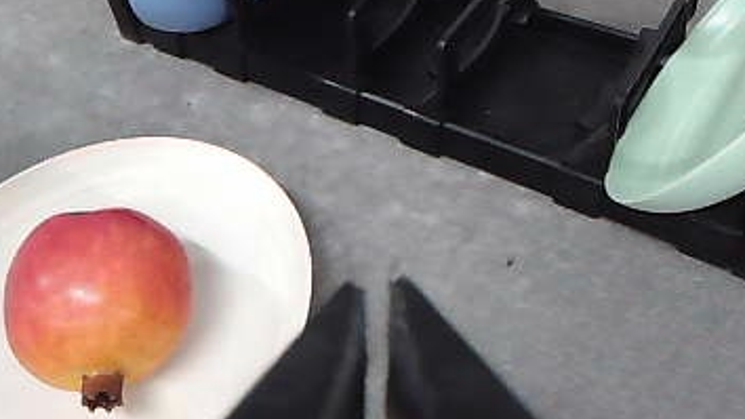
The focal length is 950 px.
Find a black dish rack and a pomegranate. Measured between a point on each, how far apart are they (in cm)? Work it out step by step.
Black dish rack: at (497, 83), depth ≈ 52.7 cm
Pomegranate: at (99, 278), depth ≈ 39.0 cm
Gap in the image plane ≈ 19.8 cm
Depth gap = 52.7 − 39.0 = 13.7 cm
Distance = √(gap in the image plane² + depth gap²) = √(19.8² + 13.7²) = 24.1 cm
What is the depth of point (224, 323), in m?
0.443
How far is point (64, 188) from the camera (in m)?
0.499
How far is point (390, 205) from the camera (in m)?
0.484
